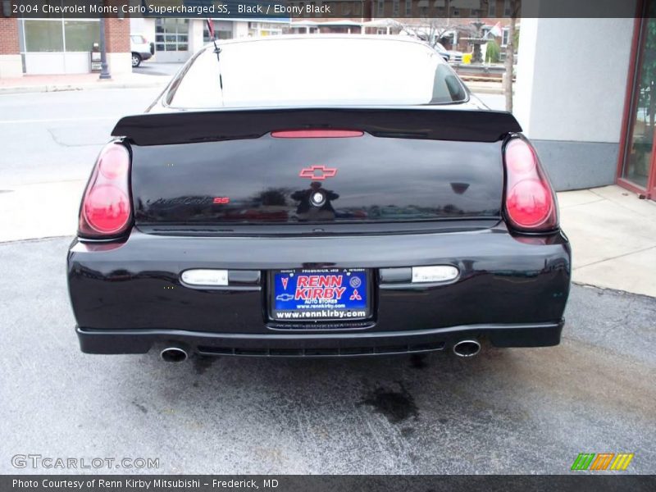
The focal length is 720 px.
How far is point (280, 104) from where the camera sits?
3047 mm

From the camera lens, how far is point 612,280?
193 inches

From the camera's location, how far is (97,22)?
95.7 feet

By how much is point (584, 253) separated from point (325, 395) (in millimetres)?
2950

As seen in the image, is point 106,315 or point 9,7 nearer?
point 106,315

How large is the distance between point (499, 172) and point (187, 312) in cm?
136

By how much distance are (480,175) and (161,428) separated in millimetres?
1703

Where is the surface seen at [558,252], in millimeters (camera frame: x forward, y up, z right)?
(2861, -24, 911)

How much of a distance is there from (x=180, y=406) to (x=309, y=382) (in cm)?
62

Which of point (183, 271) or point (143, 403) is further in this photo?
point (143, 403)

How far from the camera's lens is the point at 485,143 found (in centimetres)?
293

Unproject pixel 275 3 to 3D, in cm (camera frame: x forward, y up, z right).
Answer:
(5322, 1784, -383)

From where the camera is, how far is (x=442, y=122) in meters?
2.88

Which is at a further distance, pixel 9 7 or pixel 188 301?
pixel 9 7

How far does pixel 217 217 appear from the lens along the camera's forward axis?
9.32ft

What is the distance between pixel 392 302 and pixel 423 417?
0.68 meters

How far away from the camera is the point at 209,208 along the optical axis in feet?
9.32

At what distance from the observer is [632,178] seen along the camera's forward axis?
747 cm

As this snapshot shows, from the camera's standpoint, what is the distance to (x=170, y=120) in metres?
2.88

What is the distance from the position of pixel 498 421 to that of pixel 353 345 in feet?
2.64

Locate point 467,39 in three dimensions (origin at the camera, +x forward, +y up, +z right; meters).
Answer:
(43.78, 12.49, 8.47)

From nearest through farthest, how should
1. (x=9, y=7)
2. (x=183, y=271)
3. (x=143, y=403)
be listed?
(x=183, y=271) → (x=143, y=403) → (x=9, y=7)

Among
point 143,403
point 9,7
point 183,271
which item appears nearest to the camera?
point 183,271
